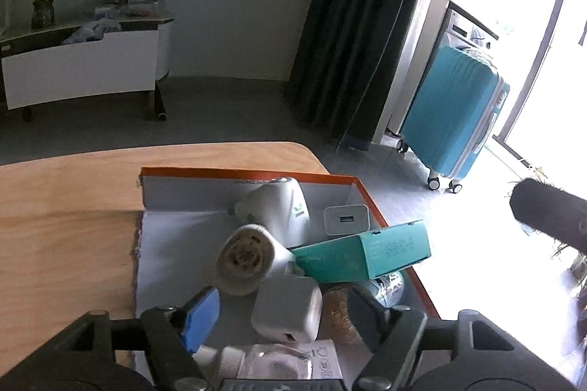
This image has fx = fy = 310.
A gripper closing on the teal carton needs an opening of about 3.0 cm.
Looking through the camera, the wooden tabletop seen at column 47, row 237 is about 22.9 cm away.
Physically, the teal carton is about 9.6 cm in length.
The distance from the white charger seen at column 286, row 309 to the short white cylinder seen at column 246, row 260 is 4.7 cm.
The teal carton seen at column 363, row 256 and the wooden tabletop are 27.1 cm apart.
